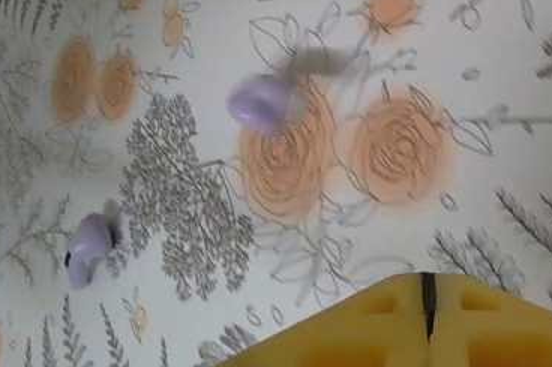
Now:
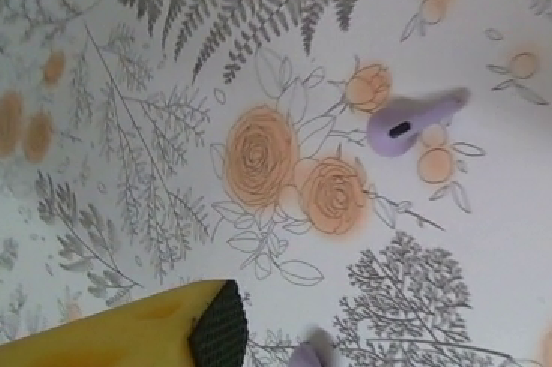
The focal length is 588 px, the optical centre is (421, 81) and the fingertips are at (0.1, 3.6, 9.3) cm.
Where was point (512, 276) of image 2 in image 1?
[219, 94]
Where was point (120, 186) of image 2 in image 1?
out of view
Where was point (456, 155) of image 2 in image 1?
[184, 14]
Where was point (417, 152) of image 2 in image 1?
[162, 24]
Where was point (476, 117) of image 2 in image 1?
out of view
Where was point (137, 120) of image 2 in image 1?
out of view
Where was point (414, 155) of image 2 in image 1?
[160, 27]
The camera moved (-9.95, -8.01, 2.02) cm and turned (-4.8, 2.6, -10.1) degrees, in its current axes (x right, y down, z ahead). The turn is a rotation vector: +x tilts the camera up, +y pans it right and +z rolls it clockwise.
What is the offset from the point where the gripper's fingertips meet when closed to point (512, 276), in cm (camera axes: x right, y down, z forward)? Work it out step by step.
Match in image 1: (219, 94)
Lens distortion: small
With the camera's turn undone = (219, 94) rotated by (4.8, -2.6, 10.1) degrees = (193, 6)
Shift in x = 193 - 512 = -319 px
Pixels from centre = 193 - 421 = -228 px
Depth = (focal length * move right - pixels from centre * move ahead) / shift = (588 * (-9.95) - (-228) * 2.02) / (-319) = (-5850.6 - (-460.56)) / (-319) = -5390.04 / (-319) = 16.9 cm
Right of the camera = (x - centre x) * depth / focal length = (512 - 421) * 16.9 / 588 = 2.6 cm
Down from the camera = (y - centre y) * depth / focal length = (276 - 81) * 16.9 / 588 = 5.6 cm
Offset = (right, down, depth) - fingertips = (2.6, 5.6, 16.9) - (0.1, 3.6, 9.3) = (2.5, 2.0, 7.6) cm
Between the fingers? no
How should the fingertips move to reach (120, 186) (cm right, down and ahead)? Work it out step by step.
Match in image 1: out of view, so can't triangulate
Estimated depth ≈ 27.5 cm
Right of the camera = (x - centre x) * depth / focal length = (120 - 421) * 27.5 / 588 = -14.1 cm
Down from the camera = (y - centre y) * depth / focal length = (186 - 81) * 27.5 / 588 = 4.9 cm
Offset = (right, down, depth) - fingertips = (-14.1, 4.9, 27.5) - (0.1, 3.6, 9.3) = (-14.2, 1.3, 18.2) cm
Between the fingers? no
